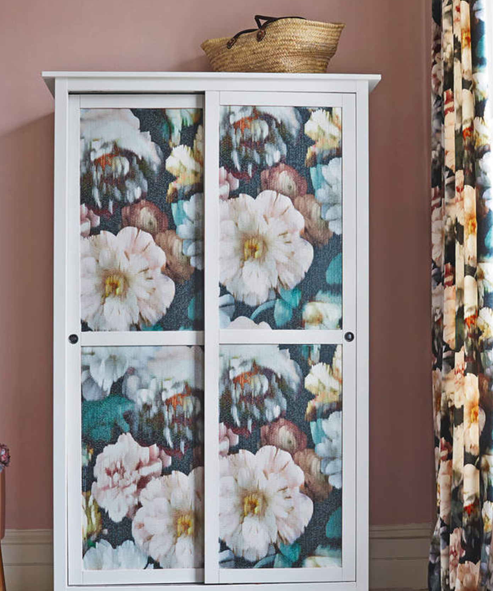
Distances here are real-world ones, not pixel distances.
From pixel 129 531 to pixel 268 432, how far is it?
1.86ft

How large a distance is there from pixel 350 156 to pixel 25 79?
1.35m

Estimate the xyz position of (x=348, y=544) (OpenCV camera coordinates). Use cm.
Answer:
(34, 83, 275)

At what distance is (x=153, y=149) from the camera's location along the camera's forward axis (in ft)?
8.96

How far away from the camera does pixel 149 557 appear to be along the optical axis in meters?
2.74

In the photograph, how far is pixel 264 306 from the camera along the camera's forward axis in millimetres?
2742

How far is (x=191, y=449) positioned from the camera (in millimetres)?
2756

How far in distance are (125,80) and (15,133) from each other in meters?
0.71

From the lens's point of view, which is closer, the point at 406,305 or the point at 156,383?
the point at 156,383

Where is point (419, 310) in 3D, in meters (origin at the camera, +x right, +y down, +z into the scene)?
(0.69, 0.06, 3.24)

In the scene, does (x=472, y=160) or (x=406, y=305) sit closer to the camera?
(x=472, y=160)

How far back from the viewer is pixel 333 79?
8.92 ft

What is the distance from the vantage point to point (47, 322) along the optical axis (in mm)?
3170

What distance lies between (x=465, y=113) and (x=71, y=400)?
1.56 m

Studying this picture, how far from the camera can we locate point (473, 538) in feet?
8.01

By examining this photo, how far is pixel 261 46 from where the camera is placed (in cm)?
280

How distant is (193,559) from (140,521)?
0.22m

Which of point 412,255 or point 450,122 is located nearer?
point 450,122

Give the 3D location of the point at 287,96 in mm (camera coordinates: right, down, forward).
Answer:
(138, -673, 2719)

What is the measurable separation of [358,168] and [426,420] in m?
1.10

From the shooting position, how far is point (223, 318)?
2736 mm
